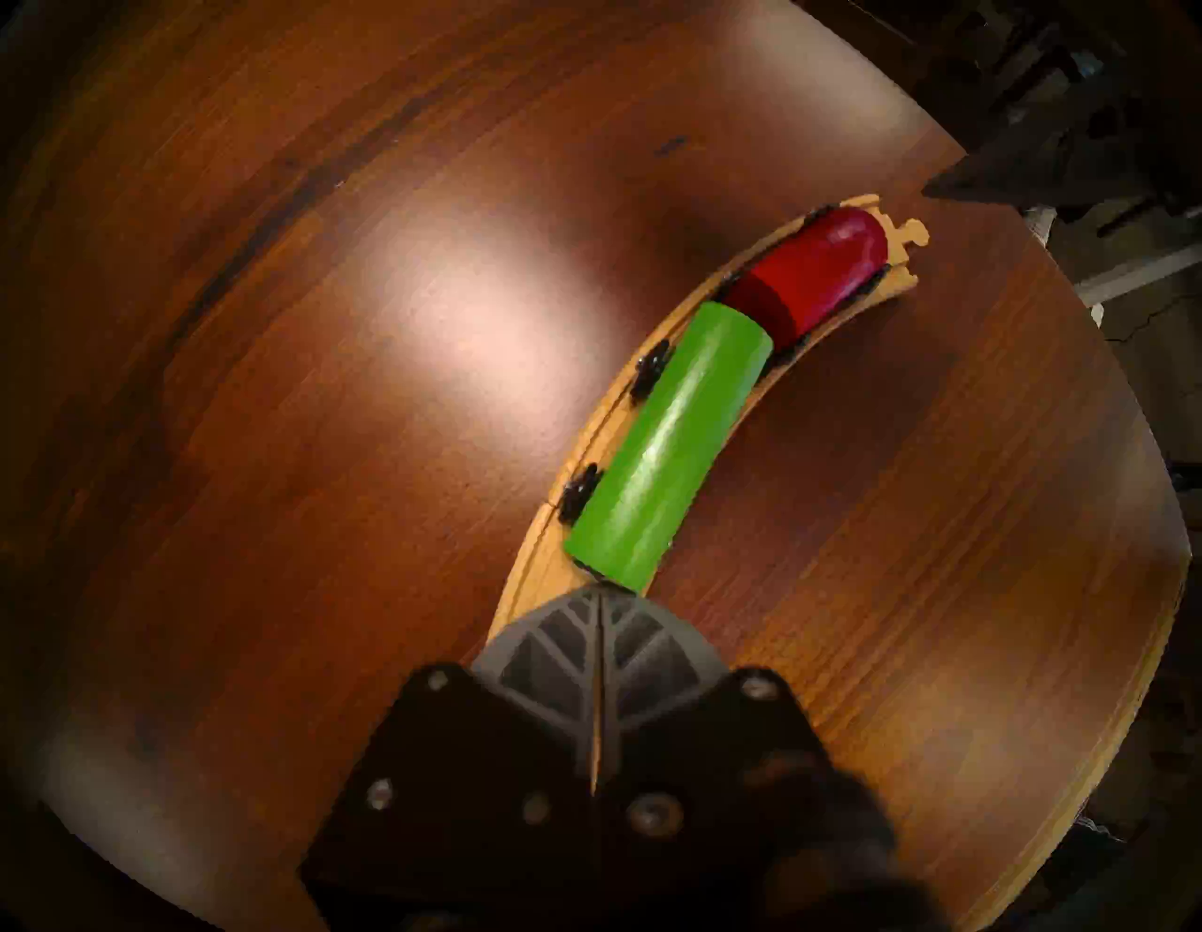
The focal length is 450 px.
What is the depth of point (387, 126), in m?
0.150
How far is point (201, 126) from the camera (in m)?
0.141
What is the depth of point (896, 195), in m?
0.172
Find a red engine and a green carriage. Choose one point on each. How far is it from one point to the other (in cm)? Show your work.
Red engine: at (813, 274), depth ≈ 11.4 cm
Green carriage: at (671, 443), depth ≈ 10.8 cm
Difference in the image plane ≈ 5.9 cm
Depth difference = 11.4 - 10.8 = 0.6 cm
Total distance = sqrt(difference in the image plane^2 + depth difference^2) = sqrt(5.9^2 + 0.6^2) = 5.9 cm
